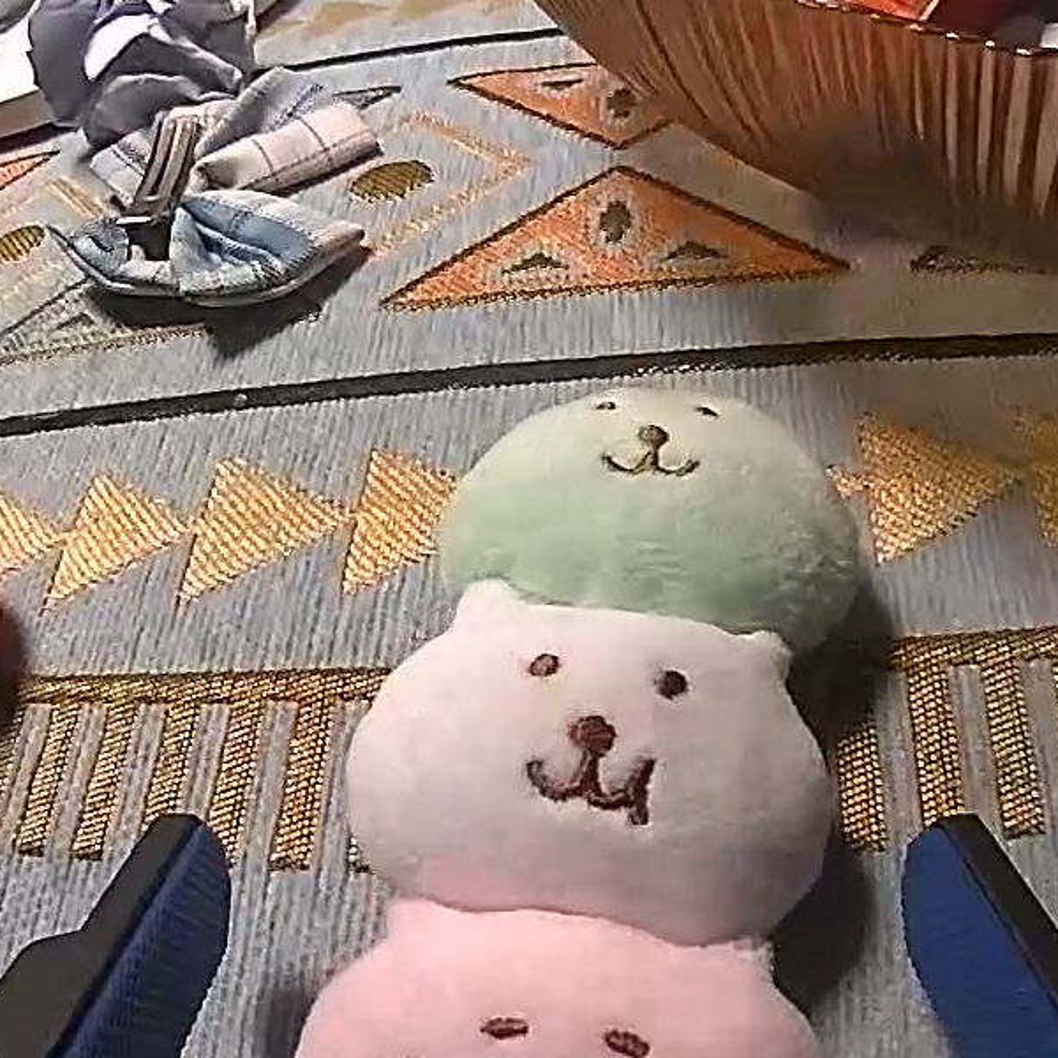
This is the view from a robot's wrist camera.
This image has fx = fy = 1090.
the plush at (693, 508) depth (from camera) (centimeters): 12.8
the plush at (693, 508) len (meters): 0.051
